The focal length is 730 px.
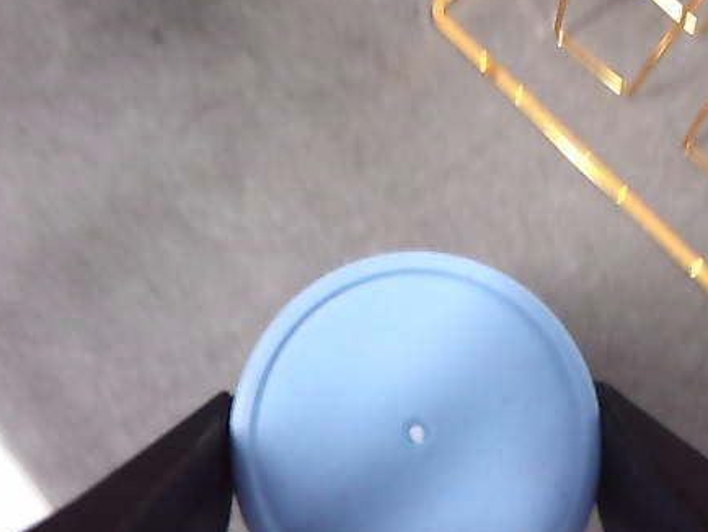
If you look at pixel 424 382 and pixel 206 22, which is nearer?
pixel 424 382

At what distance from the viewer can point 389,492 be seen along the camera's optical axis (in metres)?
0.112

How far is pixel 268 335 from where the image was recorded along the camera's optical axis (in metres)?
0.119

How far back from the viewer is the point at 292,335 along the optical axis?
0.391 ft

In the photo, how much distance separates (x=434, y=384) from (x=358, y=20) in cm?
26.6

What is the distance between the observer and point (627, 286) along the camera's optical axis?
305 mm

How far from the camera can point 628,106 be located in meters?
0.328

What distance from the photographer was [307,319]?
0.393 ft

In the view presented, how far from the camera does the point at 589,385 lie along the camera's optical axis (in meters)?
0.114

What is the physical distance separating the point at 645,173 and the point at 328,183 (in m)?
0.141

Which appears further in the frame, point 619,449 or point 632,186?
point 632,186

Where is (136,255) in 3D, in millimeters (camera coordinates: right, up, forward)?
(-90, 5, 316)

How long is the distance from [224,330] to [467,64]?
0.162 meters

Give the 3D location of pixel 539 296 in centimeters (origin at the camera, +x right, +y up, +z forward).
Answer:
(7.8, -1.3, 30.5)

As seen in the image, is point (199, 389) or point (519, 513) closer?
point (519, 513)

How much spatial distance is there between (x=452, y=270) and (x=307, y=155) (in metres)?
0.215

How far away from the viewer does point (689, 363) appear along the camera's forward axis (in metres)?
0.295
